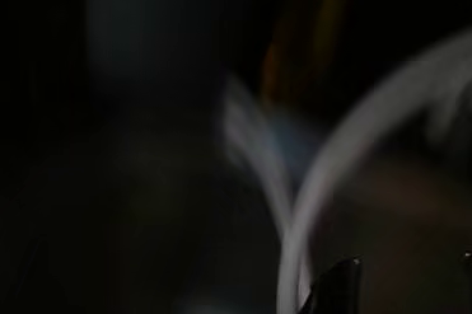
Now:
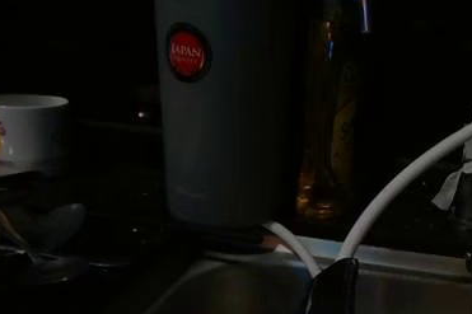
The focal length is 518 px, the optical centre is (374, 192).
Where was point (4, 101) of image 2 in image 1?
out of view
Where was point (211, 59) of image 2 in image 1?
out of view
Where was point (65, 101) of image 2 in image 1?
out of view
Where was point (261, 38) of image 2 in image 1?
out of view
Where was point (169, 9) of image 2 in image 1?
out of view
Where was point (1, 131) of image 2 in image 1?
out of view
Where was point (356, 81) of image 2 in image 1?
out of view
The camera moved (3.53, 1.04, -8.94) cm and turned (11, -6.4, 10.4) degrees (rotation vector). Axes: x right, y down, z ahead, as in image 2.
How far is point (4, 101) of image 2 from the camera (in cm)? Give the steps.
Same point in image 1: out of view, so can't triangulate
Depth by eye ≈ 54.1 cm
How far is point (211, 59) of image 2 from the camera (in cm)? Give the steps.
Same point in image 1: out of view, so can't triangulate
Depth by eye ≈ 43.2 cm
